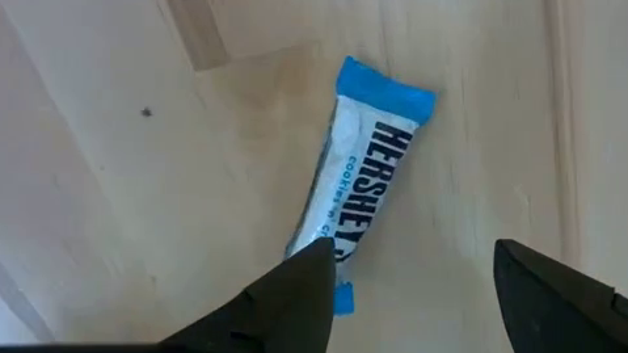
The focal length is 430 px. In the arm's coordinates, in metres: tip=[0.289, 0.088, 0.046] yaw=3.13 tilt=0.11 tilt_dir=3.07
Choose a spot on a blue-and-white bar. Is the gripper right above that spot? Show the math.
Blue-and-white bar: at (357, 198)
Spot straight below the gripper: (389, 183)
Gap right in the image ~ -0.014 m
Gap up in the image ~ 0.002 m
Image right, in the arm's axes = (cos(yaw), sin(yaw)) = (cos(3.13), sin(3.13)) = (-1.000, 0.012)
Image up, in the arm's axes = (-sin(yaw), cos(yaw)) = (-0.012, -1.000)
Move = gap right * image right + gap up * image up = -0.014 * (-1.000, 0.012) + 0.002 * (-0.012, -1.000) = (0.014, -0.002) m
Target = tip + move = (0.289, 0.088) + (0.014, -0.002) = (0.303, 0.086) m
Distance to move = sqrt(0.014**2 + (-0.002)**2) = 0.014 m
Lined up (within 0.02 m)? 0.014 < 0.02, so yes
